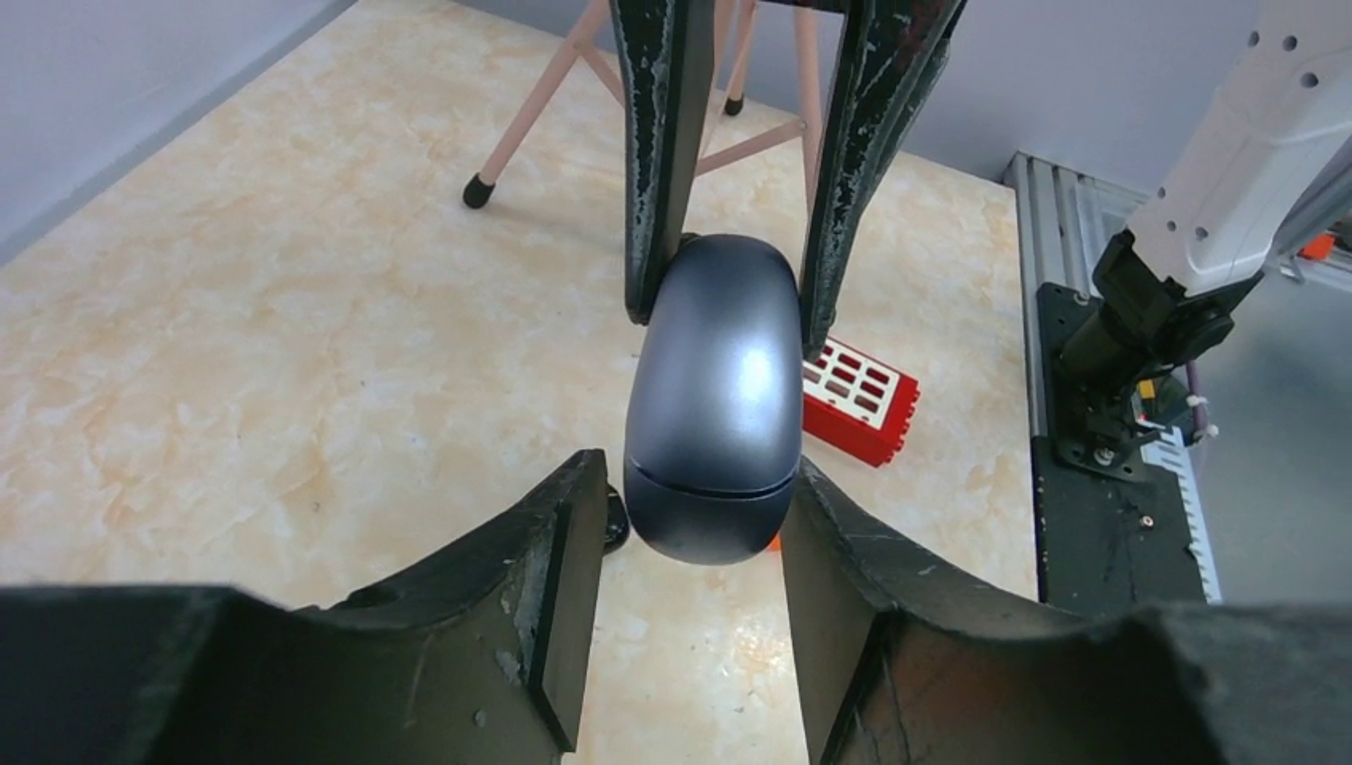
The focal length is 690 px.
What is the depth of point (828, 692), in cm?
8.7
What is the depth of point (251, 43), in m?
0.62
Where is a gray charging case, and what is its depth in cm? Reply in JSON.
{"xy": [713, 391], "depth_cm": 10.7}
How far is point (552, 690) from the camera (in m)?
0.09
